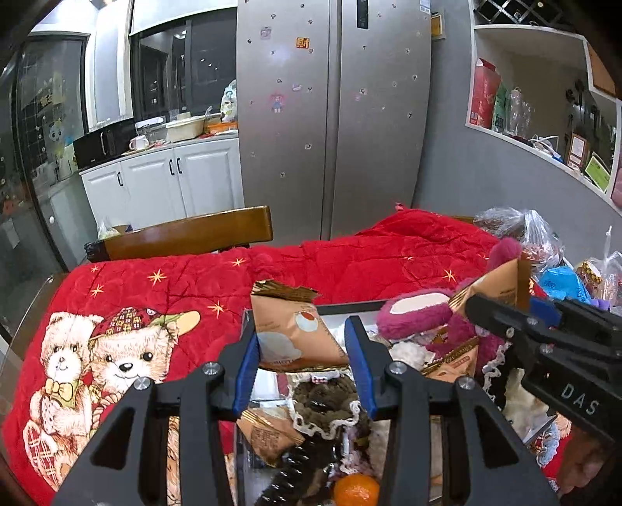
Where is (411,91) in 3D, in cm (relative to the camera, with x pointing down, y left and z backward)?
(-79.4, -50.1, -83.4)

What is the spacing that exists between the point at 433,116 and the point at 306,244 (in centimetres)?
109.5

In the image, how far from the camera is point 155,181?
4.307 feet

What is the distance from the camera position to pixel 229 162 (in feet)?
4.43

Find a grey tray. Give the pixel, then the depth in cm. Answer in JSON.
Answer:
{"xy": [350, 307], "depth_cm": 24.2}

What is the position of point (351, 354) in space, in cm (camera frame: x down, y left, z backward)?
(4.4, -2.2, -10.5)

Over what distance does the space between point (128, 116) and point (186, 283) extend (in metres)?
1.98

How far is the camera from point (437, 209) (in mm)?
1073

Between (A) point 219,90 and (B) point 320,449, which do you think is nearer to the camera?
(B) point 320,449

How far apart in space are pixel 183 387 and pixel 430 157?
4.349 ft

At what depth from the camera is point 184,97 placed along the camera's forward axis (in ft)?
4.53

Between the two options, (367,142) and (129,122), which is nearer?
(367,142)

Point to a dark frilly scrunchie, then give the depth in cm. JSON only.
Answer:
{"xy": [330, 401], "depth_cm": 14.6}

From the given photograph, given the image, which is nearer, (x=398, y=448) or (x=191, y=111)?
(x=398, y=448)

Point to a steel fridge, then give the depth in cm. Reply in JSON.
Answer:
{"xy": [330, 116], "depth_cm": 90.9}

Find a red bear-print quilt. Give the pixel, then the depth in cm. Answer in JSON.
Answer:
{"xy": [116, 350], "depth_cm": 20.9}

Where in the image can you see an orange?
(355,488)

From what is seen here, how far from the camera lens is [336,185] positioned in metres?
1.11

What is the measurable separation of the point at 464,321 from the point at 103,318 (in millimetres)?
428

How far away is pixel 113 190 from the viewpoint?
4.140 feet

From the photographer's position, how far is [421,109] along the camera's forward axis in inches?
35.08

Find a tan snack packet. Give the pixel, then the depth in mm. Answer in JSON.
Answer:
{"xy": [295, 331], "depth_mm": 102}

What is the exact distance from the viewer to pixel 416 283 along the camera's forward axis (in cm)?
31.9
